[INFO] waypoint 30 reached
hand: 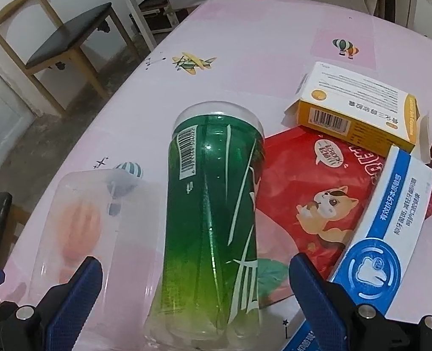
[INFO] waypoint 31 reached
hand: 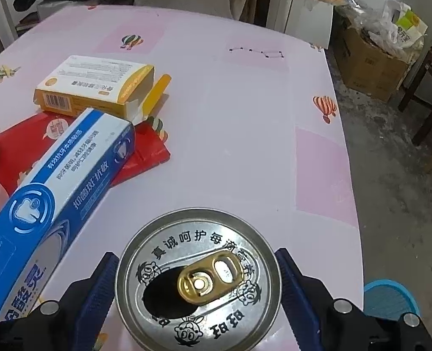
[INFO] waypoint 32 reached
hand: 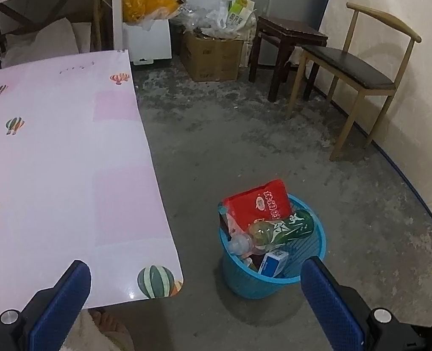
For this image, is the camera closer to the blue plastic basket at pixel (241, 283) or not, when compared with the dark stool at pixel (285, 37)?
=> Yes.
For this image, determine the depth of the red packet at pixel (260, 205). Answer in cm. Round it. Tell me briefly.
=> 60 cm, roughly.
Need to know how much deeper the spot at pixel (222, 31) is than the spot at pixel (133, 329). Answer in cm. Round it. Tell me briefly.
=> Around 83 cm deeper.
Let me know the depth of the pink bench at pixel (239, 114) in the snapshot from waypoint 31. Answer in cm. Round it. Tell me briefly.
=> Maybe 27 cm.
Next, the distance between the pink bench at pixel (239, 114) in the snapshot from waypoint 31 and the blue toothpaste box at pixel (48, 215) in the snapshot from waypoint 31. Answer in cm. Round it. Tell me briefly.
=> Around 20 cm, point to point.
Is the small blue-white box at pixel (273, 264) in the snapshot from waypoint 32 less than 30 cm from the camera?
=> No.
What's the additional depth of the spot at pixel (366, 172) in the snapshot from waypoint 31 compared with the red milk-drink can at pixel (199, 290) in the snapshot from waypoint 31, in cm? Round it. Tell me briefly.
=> About 79 cm.
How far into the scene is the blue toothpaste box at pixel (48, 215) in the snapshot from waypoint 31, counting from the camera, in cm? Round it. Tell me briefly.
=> I'd estimate 14 cm.
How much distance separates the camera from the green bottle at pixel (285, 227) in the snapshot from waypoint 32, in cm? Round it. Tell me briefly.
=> 55 cm.
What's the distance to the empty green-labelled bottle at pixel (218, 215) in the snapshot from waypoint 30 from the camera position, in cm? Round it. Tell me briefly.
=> I'd estimate 14 cm.
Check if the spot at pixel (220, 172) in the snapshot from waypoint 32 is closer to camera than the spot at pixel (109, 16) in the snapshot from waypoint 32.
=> Yes.
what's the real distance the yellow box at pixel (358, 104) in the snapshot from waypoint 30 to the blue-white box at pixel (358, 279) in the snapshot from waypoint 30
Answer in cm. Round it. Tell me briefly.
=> About 15 cm.
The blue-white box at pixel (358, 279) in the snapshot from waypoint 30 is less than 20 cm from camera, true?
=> Yes.
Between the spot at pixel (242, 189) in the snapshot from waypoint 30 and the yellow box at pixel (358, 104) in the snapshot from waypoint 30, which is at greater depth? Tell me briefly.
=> Probably the yellow box at pixel (358, 104) in the snapshot from waypoint 30.
